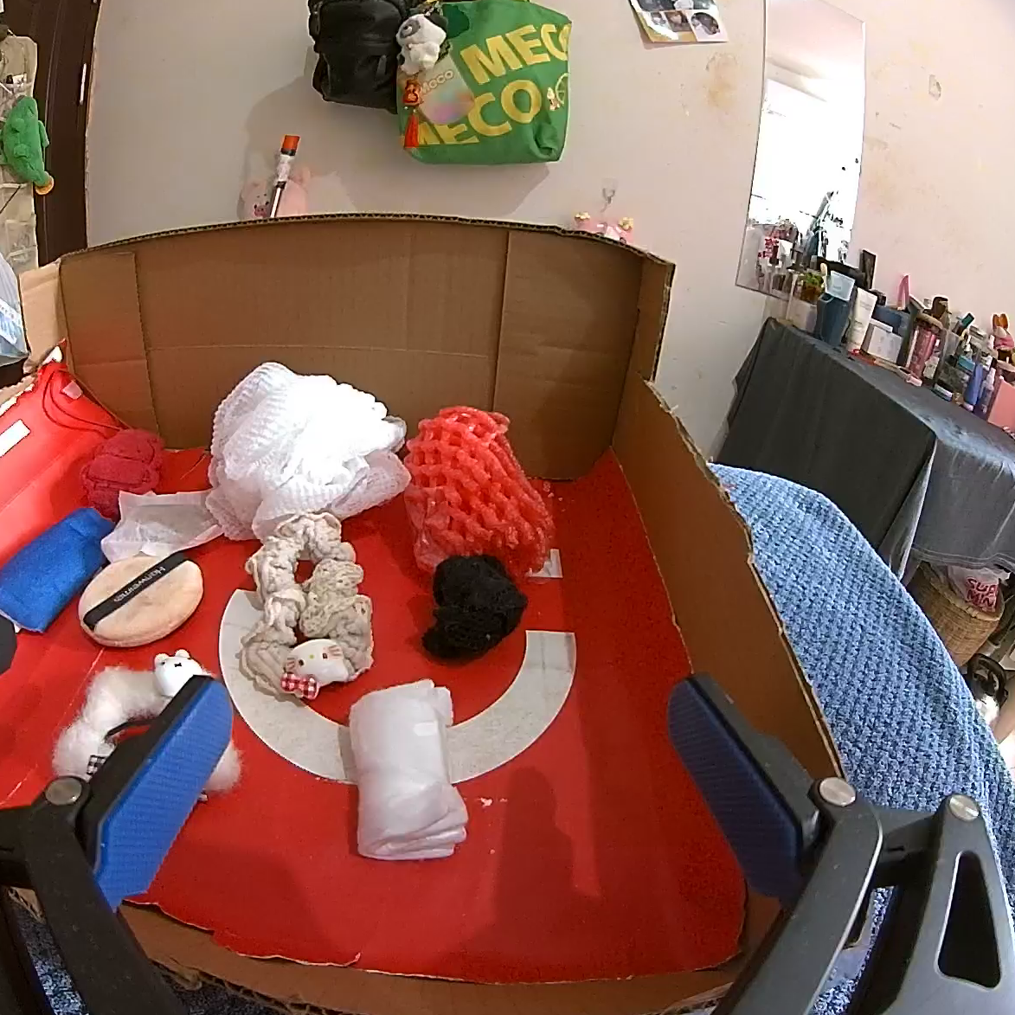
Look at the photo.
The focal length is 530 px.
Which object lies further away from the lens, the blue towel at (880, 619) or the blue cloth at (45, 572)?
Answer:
the blue towel
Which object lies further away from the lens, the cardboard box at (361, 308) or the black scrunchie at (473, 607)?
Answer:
the cardboard box
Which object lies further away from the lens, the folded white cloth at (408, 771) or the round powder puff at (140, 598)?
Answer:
the round powder puff
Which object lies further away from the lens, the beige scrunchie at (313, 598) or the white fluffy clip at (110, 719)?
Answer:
the beige scrunchie
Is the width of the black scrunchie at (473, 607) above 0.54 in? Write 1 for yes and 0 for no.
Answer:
1
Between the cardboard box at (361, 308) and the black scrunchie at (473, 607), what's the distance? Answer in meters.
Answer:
0.167 m
